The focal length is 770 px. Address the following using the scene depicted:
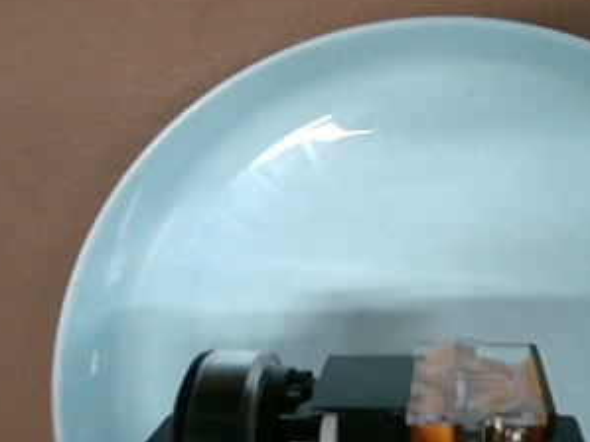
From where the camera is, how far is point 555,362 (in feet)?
0.59

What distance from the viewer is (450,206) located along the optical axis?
0.584 feet

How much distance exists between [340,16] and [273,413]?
0.10m

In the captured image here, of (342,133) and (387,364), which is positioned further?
(342,133)

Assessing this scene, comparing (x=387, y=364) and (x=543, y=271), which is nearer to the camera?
(x=387, y=364)

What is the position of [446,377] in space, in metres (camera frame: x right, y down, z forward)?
(0.028, 0.029, 0.138)

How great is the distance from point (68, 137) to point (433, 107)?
93mm

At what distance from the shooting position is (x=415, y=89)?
171 mm

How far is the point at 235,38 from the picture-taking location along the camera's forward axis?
189 millimetres

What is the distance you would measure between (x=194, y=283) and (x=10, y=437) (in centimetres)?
7.1

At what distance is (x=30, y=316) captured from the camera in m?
0.21

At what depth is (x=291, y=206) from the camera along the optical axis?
0.613ft

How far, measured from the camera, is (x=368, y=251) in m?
0.18

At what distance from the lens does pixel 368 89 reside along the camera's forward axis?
0.17 m

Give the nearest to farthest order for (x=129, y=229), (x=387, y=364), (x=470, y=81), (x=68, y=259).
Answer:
(x=387, y=364), (x=470, y=81), (x=129, y=229), (x=68, y=259)

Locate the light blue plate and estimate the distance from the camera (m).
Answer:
[452, 196], 0.177 m

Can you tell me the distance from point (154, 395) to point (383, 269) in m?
0.07

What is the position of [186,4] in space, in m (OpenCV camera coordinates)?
(-0.026, -0.053, 0.190)
